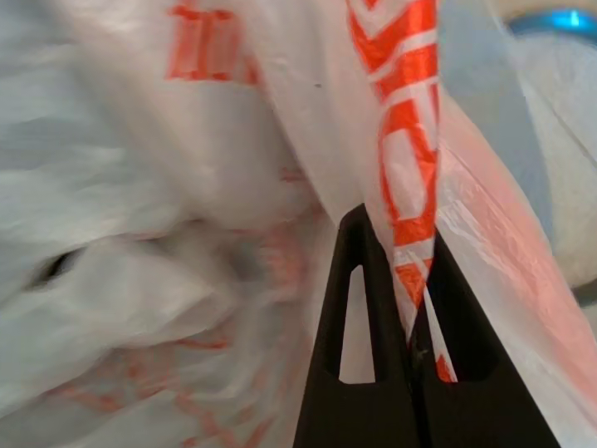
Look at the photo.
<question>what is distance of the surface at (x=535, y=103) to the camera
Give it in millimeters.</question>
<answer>Around 460 millimeters.</answer>
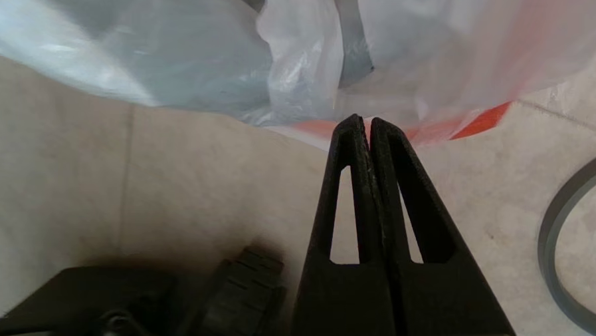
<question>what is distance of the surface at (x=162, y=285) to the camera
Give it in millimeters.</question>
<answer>Around 530 millimeters.</answer>
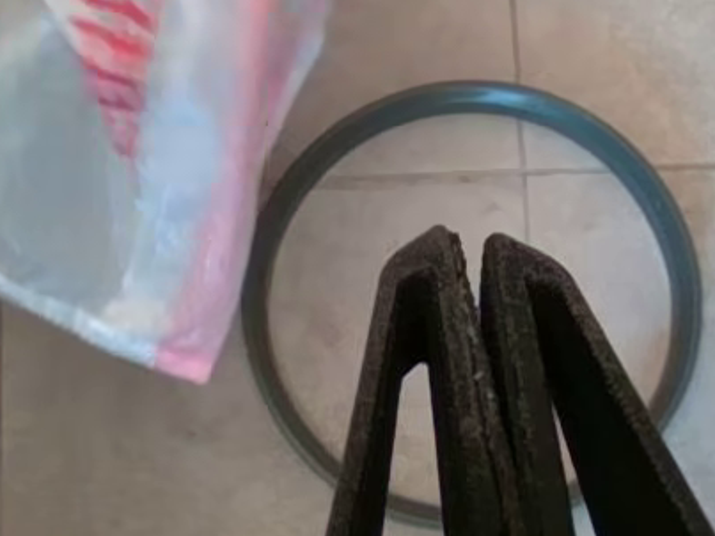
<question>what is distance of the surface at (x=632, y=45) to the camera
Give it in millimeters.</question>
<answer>Around 660 millimeters.</answer>
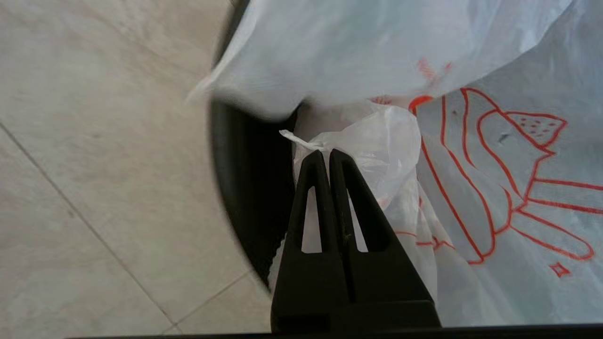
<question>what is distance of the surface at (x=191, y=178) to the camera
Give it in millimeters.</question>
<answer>Around 386 millimeters.</answer>
